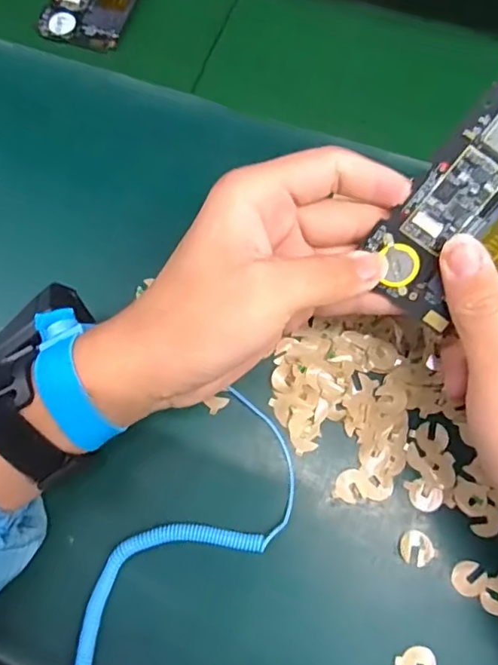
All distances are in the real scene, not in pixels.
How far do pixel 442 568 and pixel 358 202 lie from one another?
0.20 metres

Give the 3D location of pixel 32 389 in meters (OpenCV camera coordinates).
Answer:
(-0.095, 0.025, 0.233)

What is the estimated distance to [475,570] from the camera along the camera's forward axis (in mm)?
294

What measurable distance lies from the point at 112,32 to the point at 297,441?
330 mm

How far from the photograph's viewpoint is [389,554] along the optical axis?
296 millimetres

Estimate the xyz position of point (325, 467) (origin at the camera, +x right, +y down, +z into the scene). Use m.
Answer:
(0.043, 0.076, 0.308)

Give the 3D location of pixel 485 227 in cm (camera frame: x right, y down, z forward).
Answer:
(10.4, -4.6, 24.0)

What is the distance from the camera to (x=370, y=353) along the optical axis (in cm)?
32.0

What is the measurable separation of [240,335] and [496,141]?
134 millimetres

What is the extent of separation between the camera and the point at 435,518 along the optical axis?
0.989 feet

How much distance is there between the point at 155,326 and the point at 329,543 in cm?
16.3

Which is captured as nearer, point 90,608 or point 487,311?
point 487,311

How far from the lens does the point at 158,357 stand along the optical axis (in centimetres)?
22.0

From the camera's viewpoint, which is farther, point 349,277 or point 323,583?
point 323,583

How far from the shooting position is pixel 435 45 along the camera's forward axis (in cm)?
40.4

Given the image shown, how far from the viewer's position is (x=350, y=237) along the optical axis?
25.3 centimetres

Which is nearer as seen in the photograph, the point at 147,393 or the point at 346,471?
the point at 147,393

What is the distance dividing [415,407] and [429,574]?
0.09 meters

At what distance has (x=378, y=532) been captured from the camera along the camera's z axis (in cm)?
29.9

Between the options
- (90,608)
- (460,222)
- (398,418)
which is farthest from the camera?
(398,418)

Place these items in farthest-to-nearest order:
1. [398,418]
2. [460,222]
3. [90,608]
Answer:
[398,418]
[90,608]
[460,222]

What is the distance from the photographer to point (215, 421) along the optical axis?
0.31 meters
